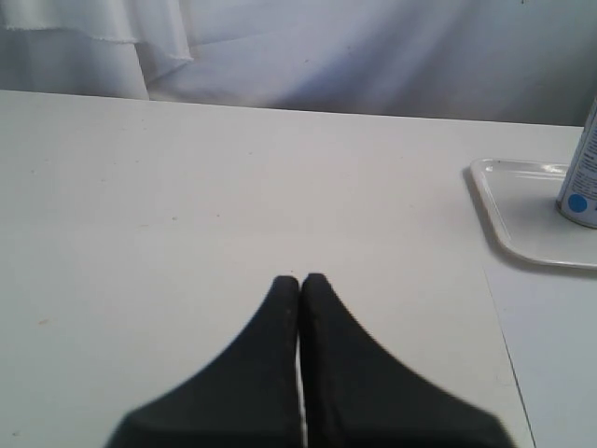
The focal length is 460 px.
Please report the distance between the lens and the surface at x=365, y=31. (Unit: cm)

76.8 cm or so.

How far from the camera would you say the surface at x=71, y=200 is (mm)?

471 mm, roughly.

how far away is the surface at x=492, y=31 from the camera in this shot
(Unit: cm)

Depth: 77.5 cm.

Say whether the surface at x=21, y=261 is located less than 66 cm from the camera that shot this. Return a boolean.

true

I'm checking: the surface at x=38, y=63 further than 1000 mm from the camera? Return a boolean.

false

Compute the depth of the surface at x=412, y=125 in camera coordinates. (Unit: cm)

About 64.3 cm.

